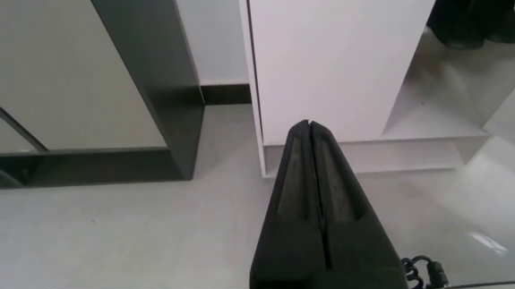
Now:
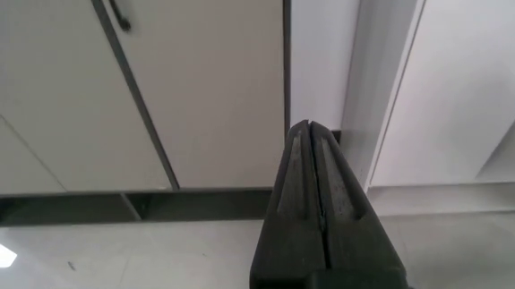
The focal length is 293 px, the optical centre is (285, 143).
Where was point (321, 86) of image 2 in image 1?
[222, 32]
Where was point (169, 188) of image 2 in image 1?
[34, 150]
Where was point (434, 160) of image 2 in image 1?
[327, 115]
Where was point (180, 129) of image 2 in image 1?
[4, 83]
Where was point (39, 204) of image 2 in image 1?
out of view
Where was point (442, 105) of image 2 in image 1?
[312, 47]
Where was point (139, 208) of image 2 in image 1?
[16, 174]
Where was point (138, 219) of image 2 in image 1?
[19, 185]
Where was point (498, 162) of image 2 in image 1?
[414, 116]
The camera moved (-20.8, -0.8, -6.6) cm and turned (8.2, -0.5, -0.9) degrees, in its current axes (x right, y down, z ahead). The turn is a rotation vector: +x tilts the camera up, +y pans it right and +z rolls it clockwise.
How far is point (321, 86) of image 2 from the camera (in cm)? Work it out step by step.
Match in image 1: (222, 32)
Lens distortion: small
Corrected for the turn = (222, 32) rotated by (-8.2, 0.5, 0.9) degrees = (229, 77)
Parallax in x = 229 - 321 = -92 px
Pixels from centre = 229 - 285 = -56 px
Depth = (focal length * move right - pixels from centre * move ahead) / parallax = (293 * (-20.8) - (-56) * (-6.6)) / (-92) = (-6094.4 - 369.6) / (-92) = -6464 / (-92) = 70.3 cm
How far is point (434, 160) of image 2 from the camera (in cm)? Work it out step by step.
Match in image 1: (327, 115)
Lens distortion: small
Corrected for the turn = (327, 115) rotated by (-8.2, 0.5, 0.9) degrees = (330, 158)
Parallax in x = 330 - 434 = -104 px
Pixels from centre = 330 - 285 = 45 px
Depth = (focal length * move right - pixels from centre * move ahead) / parallax = (293 * (-20.8) - 45 * (-6.6)) / (-104) = (-6094.4 - (-297)) / (-104) = -5797.4 / (-104) = 55.7 cm
